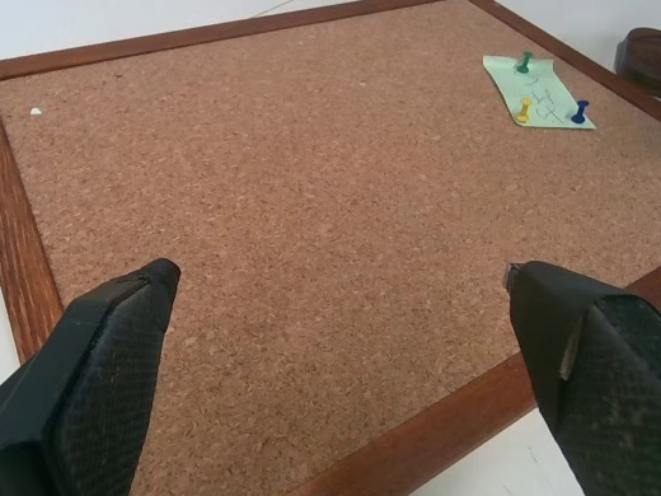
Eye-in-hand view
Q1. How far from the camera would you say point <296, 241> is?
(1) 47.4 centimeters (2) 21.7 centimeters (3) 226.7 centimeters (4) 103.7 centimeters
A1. (2)

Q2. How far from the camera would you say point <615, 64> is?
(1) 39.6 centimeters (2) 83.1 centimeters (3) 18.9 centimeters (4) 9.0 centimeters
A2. (1)

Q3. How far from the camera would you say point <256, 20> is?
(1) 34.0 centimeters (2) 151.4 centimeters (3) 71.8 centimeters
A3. (1)

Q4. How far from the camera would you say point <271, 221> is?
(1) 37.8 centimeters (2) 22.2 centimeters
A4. (2)

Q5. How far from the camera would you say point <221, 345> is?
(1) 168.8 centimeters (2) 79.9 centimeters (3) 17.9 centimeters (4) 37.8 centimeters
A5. (3)

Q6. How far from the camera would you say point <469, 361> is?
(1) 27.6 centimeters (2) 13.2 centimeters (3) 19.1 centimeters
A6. (3)

